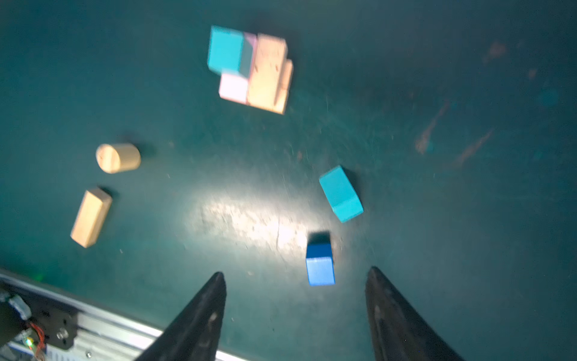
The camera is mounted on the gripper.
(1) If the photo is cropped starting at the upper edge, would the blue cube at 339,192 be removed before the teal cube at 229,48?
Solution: No
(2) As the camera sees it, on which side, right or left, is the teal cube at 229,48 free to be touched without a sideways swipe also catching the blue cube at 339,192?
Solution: Left
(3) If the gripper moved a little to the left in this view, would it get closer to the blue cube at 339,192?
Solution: No
